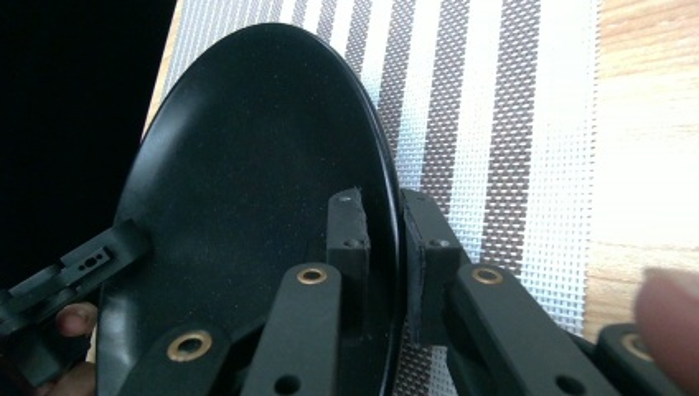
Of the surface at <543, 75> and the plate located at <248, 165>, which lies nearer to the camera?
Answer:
Closer: the surface at <543, 75>
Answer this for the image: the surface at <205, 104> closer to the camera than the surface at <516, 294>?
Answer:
no
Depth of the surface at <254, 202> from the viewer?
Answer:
The depth is 169 millimetres.
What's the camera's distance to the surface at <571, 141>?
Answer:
It's about 96 millimetres away.
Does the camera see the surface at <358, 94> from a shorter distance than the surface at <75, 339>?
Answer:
yes
